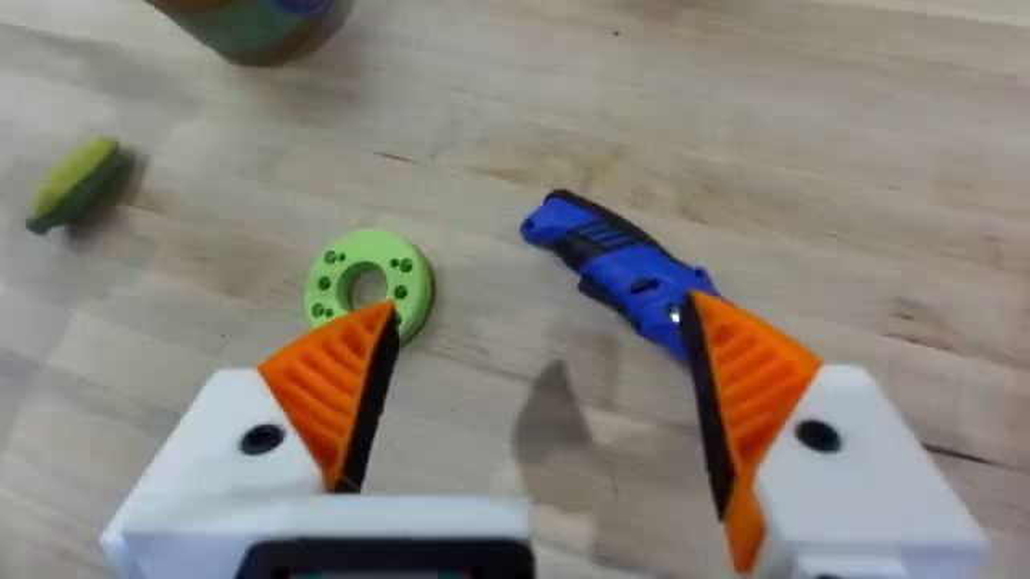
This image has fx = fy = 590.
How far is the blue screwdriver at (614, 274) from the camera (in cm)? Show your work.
Actual span: about 5.2 cm
Edges: (597, 300), (642, 232)
Apparent span = sqrt((642 - 597)^2 + (300 - 232)^2) = 82 px
Depth = focal length * actual span / apparent span = 590 * 5.2 / 82 = 37.4 cm
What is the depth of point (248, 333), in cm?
44.1
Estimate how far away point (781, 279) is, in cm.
38.3
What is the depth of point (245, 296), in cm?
44.9
